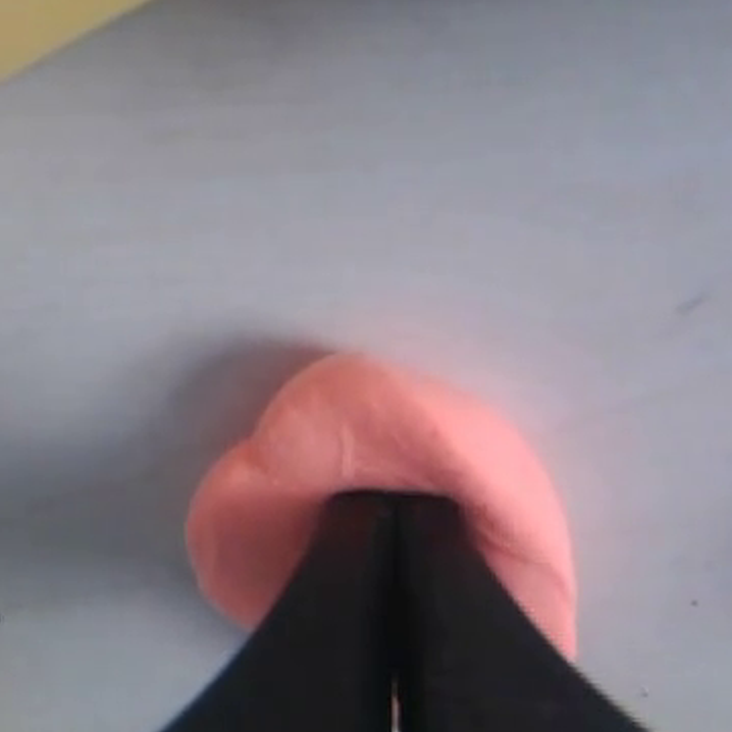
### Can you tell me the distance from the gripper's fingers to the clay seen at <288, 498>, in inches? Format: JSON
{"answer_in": 0.6}

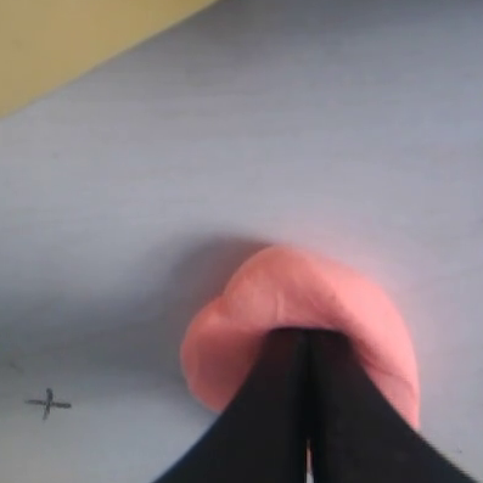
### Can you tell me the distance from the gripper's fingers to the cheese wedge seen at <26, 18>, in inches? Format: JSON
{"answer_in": 3.2}

